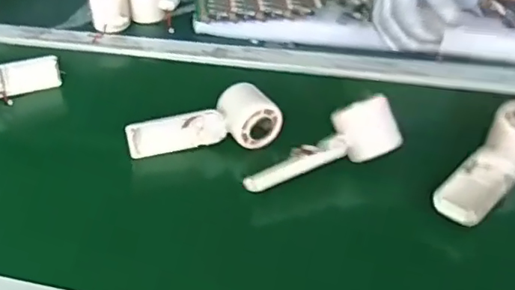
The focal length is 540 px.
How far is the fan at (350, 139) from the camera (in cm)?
56.5
